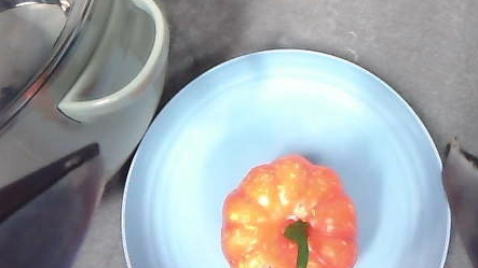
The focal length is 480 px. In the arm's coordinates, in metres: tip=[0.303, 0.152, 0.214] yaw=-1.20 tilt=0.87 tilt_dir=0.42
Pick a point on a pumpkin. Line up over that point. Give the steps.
Pumpkin: at (289, 221)
Going straight down, the gripper lands at: (288, 237)
Offset right in the picture ≈ 0.000 m
Offset up in the picture ≈ 0.009 m
Picture right, in the arm's axes = (cos(yaw), sin(yaw)) = (cos(-1.20), sin(-1.20)) = (0.362, -0.932)
Picture up, in the arm's axes = (-sin(yaw), cos(yaw)) = (0.932, 0.362)
Move = offset right · picture right + offset up · picture up = 0.000 · (0.362, -0.932) + 0.009 · (0.932, 0.362) = (0.008, 0.003) m
Target = tip + move = (0.303, 0.152) + (0.008, 0.003) = (0.311, 0.155) m
Length of the move = √(0.008² + 0.003²) = 0.009 m
Already lined up (within 0.02 m)? 0.009 < 0.02, so yes
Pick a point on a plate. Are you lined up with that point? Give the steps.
Plate: at (277, 96)
Going straight down, the gripper lands at: (288, 237)
Offset right in the picture ≈ -0.009 m
Offset up in the picture ≈ 0.104 m
Picture right, in the arm's axes = (cos(yaw), sin(yaw)) = (cos(-1.20), sin(-1.20)) = (0.362, -0.932)
Picture up, in the arm's axes = (-sin(yaw), cos(yaw)) = (0.932, 0.362)
Move = offset right · picture right + offset up · picture up = -0.009 · (0.362, -0.932) + 0.104 · (0.932, 0.362) = (0.094, 0.046) m
Target = tip + move = (0.303, 0.152) + (0.094, 0.046) = (0.397, 0.198) m
Length of the move = √(0.094² + 0.046²) = 0.105 m
Lined up (within 0.02 m)? 0.105 ≥ 0.02, so no
